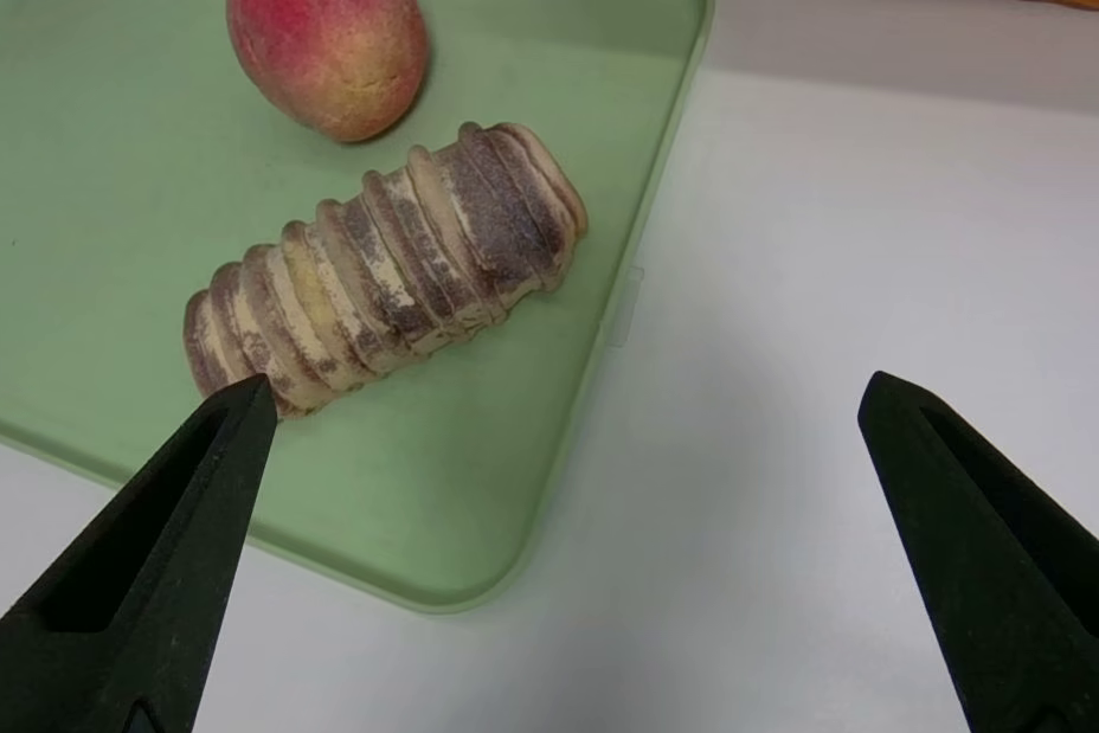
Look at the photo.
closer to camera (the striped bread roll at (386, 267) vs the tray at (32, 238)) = striped bread roll
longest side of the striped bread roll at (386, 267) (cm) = 14.8
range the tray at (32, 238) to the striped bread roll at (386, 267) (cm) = 21.1
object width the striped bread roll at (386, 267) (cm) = 6.2
